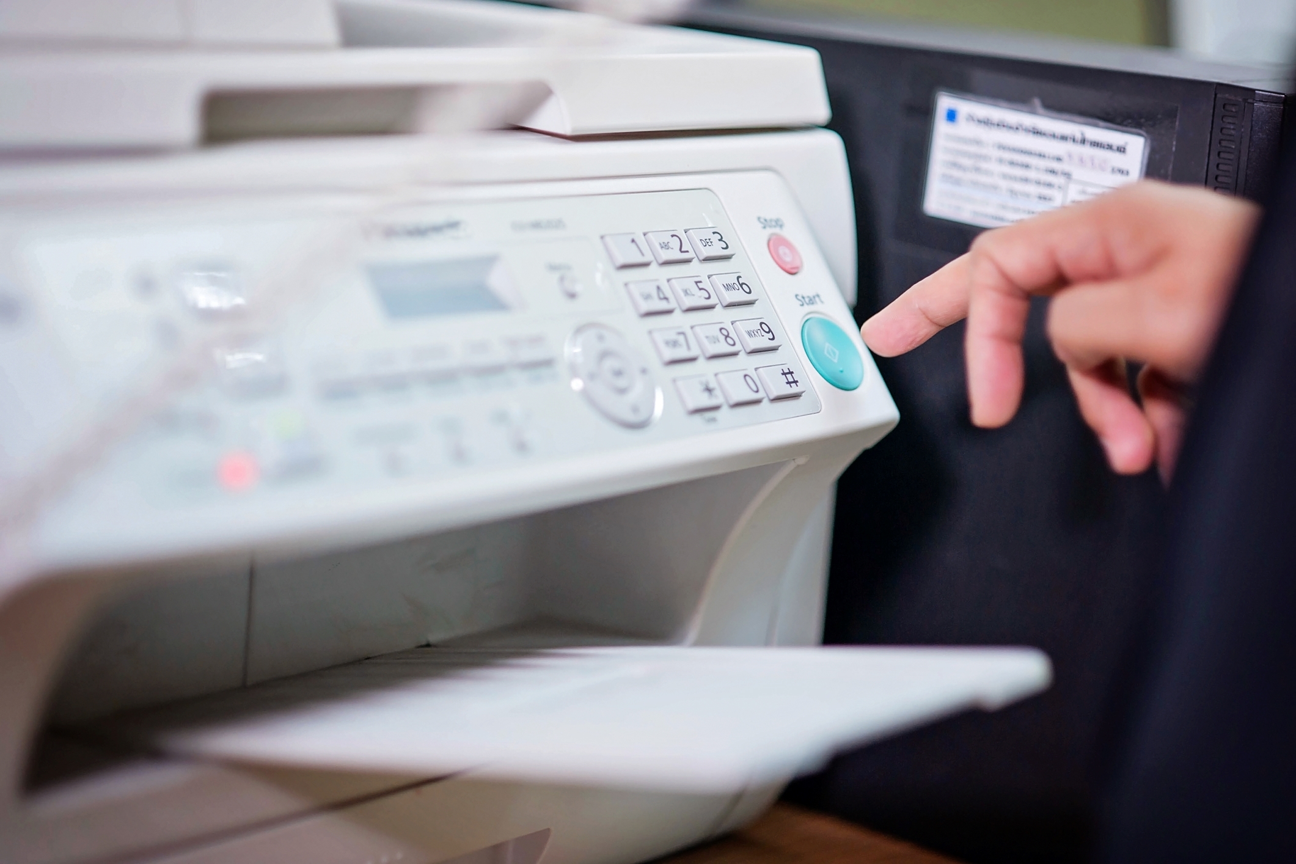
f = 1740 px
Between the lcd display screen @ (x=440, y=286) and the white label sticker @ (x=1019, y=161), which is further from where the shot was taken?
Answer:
The white label sticker
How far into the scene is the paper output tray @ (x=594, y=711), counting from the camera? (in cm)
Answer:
Around 43.6 centimeters
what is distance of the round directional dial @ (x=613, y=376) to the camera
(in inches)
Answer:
Around 19.1 inches
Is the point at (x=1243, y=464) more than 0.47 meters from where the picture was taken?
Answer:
No
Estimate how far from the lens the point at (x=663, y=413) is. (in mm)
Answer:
Around 492 millimeters
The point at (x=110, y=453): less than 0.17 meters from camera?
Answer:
No
